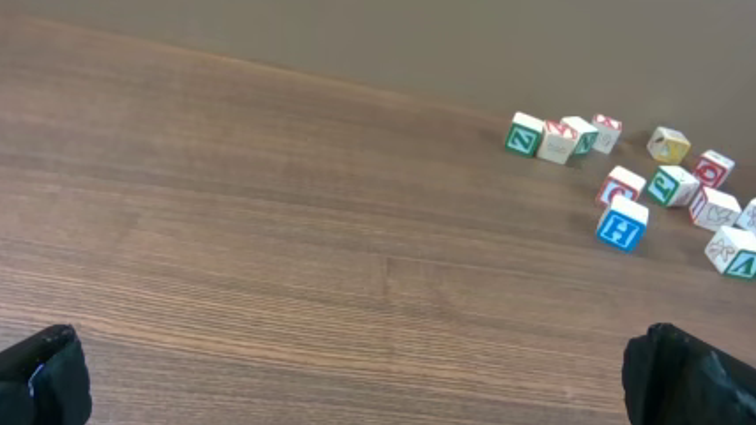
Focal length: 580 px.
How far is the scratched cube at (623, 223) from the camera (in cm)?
44.1
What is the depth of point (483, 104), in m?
0.65
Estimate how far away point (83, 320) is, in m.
0.28
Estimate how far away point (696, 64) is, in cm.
63.1
